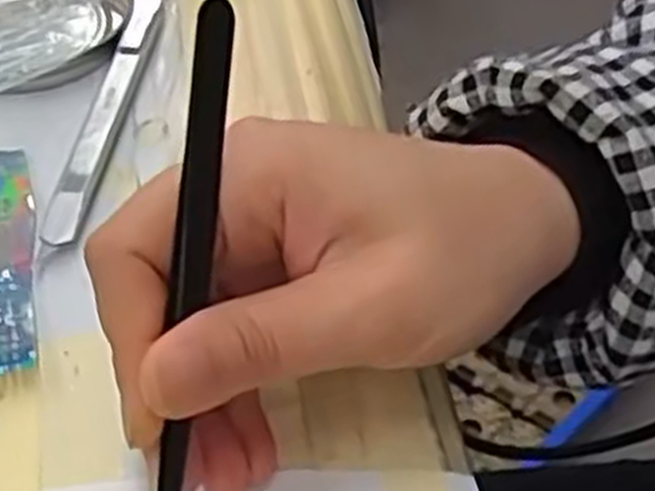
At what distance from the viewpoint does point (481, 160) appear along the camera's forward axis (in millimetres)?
265

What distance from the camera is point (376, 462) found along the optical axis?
0.262 m

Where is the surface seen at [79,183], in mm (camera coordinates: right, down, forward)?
(-79, -20, 327)

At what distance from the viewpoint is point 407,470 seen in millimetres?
261

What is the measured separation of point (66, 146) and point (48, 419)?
11.0cm

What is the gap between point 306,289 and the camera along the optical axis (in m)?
0.234

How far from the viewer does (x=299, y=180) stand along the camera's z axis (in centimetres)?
23.6

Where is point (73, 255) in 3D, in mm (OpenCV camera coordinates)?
(-77, 3, 310)

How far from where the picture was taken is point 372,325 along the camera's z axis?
0.234 meters

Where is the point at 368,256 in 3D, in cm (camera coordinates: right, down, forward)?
(0.8, 0.3, 23.6)

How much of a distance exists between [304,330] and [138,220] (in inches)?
1.71

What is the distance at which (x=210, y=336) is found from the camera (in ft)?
0.726

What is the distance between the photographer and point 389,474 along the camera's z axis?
0.259 m

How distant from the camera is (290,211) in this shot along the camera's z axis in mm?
236
